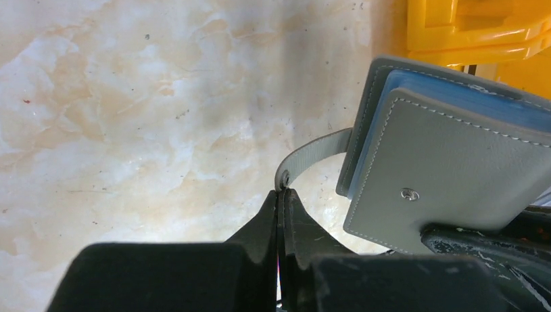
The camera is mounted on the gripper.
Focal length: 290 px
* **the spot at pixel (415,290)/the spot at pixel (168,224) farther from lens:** The spot at pixel (168,224).
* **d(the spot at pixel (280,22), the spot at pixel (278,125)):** 0.067 m.
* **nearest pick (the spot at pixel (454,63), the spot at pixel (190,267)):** The spot at pixel (190,267).
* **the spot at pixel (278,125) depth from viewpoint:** 0.209 m.
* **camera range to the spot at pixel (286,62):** 0.193 m.
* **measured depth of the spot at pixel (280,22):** 0.180 m.
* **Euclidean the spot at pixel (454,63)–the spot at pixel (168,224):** 0.223 m.
